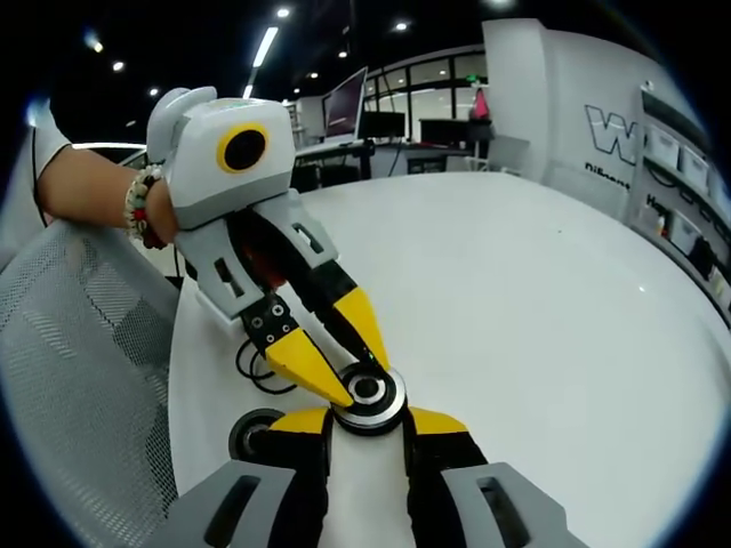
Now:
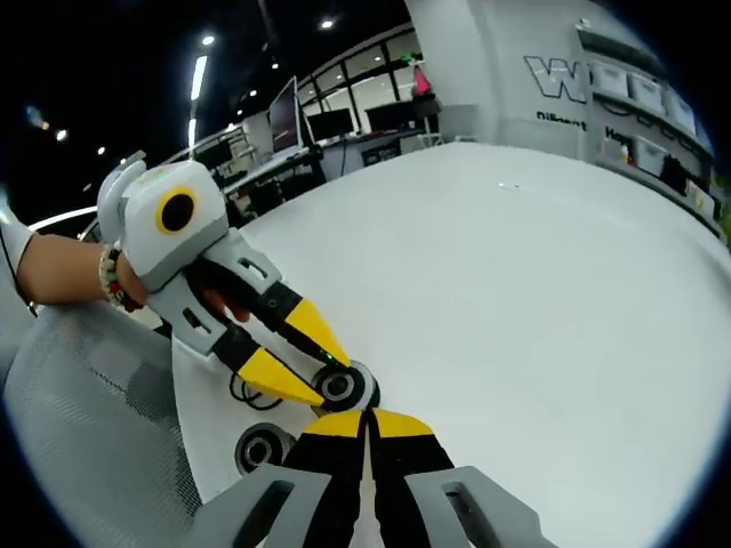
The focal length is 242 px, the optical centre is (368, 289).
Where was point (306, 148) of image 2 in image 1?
[361, 140]
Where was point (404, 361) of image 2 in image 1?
[437, 376]
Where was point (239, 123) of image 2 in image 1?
[293, 101]
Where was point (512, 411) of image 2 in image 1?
[530, 447]
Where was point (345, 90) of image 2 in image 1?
[404, 95]
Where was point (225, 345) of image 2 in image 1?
[257, 313]
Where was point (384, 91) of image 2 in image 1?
[442, 106]
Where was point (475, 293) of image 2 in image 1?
[513, 325]
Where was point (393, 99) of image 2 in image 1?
[449, 116]
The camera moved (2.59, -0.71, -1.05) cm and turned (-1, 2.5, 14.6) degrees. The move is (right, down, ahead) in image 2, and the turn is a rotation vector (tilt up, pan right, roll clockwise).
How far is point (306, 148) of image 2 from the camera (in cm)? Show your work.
Same point in image 1: (361, 140)
Lens distortion: too large to triangulate
Depth ≈ 58.4 cm
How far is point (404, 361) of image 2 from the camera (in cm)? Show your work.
Same point in image 1: (437, 376)
Lens distortion: too large to triangulate
Depth ≈ 15.8 cm
